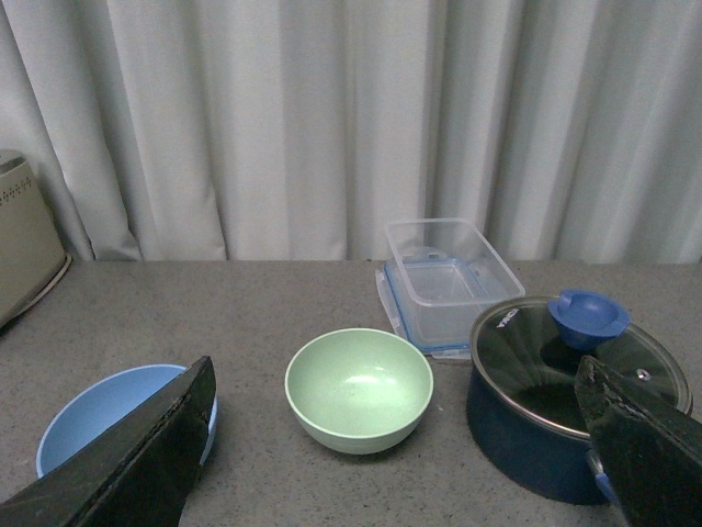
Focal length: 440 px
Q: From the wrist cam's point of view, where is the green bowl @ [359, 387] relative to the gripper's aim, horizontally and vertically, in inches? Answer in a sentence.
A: Aiming the tool tip at the green bowl without moving forward requires 0.0 inches to the left and 10.1 inches down.
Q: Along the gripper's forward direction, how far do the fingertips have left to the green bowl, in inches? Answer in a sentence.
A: Only counting the approach direction, the green bowl is forward of the fingertip plane by 9.8 inches.
